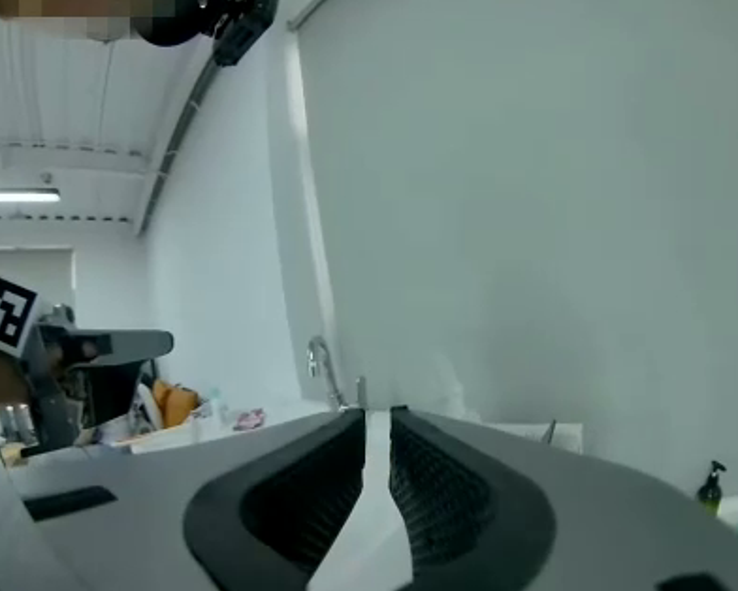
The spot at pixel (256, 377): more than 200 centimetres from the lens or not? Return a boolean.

False

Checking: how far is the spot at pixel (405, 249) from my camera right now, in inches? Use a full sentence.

The range from the camera to the spot at pixel (405, 249) is 32.3 inches.

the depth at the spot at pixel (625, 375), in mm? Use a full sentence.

From the viewpoint of this photo, the spot at pixel (625, 375) is 478 millimetres away.

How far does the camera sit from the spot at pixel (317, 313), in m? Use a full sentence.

The spot at pixel (317, 313) lies at roughly 1.023 metres from the camera.

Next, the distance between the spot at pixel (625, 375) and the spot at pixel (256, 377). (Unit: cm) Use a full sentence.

Measured in 3D, the distance from the spot at pixel (625, 375) to the spot at pixel (256, 377) is 123.0 centimetres.

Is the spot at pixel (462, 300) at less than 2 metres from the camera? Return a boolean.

True

